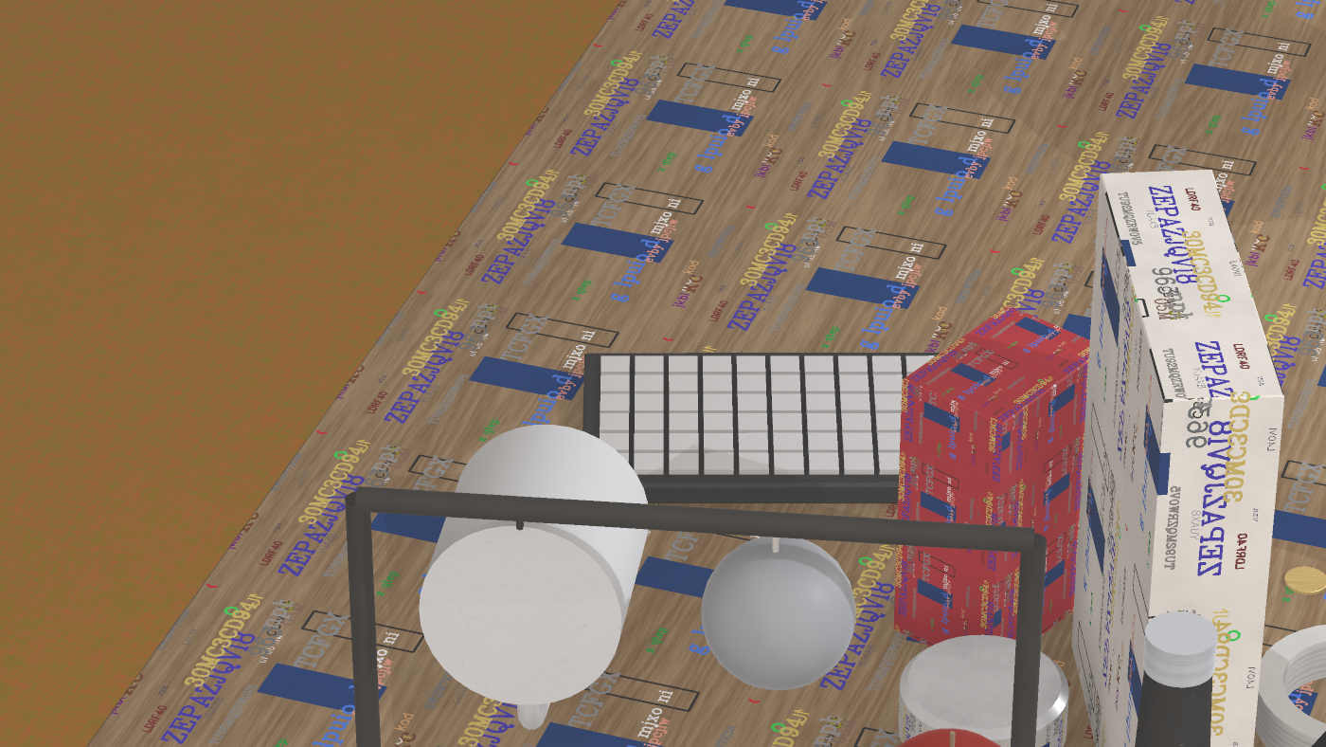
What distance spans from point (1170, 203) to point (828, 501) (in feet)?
1.178

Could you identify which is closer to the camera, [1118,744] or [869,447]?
[1118,744]

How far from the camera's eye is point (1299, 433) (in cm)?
260.0

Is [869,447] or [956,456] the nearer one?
[956,456]

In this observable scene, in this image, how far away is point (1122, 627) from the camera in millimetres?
2263

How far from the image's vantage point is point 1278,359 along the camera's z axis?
8.731 ft

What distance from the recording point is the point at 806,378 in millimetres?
2615

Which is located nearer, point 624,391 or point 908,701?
point 908,701

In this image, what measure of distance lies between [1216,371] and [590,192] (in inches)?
29.29

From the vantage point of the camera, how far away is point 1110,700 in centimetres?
231.2

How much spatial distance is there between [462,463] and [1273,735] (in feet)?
1.602

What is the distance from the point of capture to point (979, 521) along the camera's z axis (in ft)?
7.779

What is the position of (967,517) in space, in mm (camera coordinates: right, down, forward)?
(154, 73, 2375)

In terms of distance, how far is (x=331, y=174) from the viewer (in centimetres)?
406.1

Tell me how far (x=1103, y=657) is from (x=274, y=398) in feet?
5.076

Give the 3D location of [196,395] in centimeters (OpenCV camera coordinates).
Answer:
(-37.5, 1.8, 378.0)

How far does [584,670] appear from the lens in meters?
2.039
